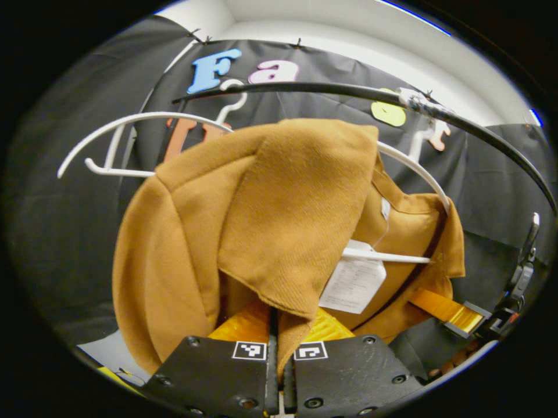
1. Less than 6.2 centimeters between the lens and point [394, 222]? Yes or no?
no
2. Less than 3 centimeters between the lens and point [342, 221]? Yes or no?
no
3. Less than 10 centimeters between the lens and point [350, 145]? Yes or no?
yes
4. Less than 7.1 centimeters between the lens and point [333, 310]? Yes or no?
no
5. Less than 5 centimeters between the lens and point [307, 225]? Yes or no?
no
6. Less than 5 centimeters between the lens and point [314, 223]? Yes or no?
no
